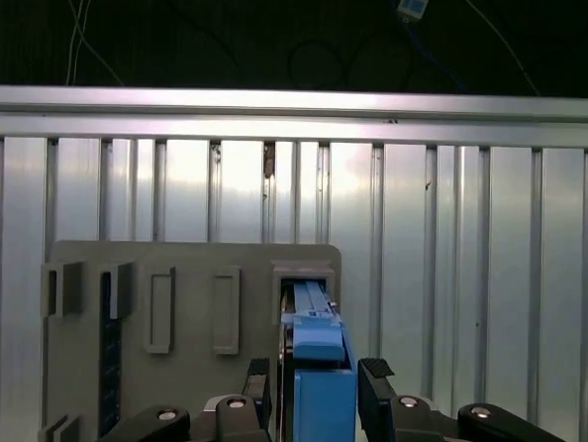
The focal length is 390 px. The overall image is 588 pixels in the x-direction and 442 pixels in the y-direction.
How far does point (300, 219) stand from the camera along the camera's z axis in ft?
0.948

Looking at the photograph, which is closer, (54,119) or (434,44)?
(54,119)

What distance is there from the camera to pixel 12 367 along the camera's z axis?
285 mm

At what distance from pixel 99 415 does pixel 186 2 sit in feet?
3.847

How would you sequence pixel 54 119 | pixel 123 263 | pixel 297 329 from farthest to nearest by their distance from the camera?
pixel 54 119 → pixel 123 263 → pixel 297 329

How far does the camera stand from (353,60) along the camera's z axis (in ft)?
3.698

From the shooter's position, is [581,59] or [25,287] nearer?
[25,287]

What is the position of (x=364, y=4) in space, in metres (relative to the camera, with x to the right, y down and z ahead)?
(0.203, -0.622, 1.123)

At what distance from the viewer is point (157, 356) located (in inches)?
10.85

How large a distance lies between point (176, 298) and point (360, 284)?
13.2cm

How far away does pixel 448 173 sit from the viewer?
29.1 centimetres

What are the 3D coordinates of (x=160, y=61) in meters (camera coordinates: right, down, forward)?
(-0.385, -0.459, 1.128)

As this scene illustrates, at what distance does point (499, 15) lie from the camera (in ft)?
3.710

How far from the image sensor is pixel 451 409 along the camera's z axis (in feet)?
0.952

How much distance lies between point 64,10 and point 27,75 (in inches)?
8.63

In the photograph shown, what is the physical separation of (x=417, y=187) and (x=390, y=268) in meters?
0.062

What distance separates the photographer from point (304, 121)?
0.290 meters

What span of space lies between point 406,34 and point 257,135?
102.5cm

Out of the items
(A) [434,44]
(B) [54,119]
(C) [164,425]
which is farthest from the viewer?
(A) [434,44]

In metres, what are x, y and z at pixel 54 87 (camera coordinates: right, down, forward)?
(-0.175, -0.097, 0.283)

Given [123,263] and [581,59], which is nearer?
[123,263]

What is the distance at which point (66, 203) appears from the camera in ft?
0.938

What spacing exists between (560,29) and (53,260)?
140.8cm
